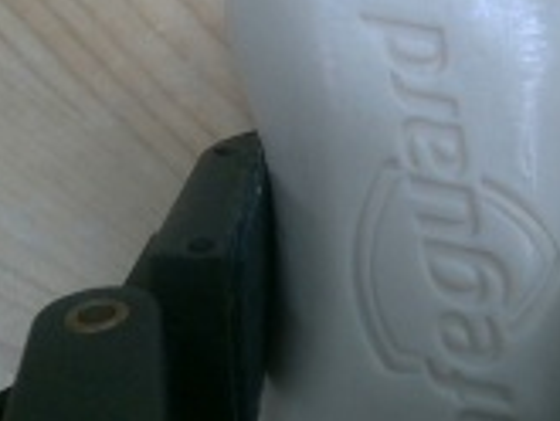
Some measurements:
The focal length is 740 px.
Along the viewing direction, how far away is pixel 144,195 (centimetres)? Approximately 11 centimetres.
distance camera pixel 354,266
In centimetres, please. Approximately 7 centimetres.
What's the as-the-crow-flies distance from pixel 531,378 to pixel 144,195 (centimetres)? Approximately 6 centimetres.
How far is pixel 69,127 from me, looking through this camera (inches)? Approximately 4 inches.
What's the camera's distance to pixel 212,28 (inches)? Approximately 4 inches.
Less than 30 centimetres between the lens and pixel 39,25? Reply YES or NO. YES.
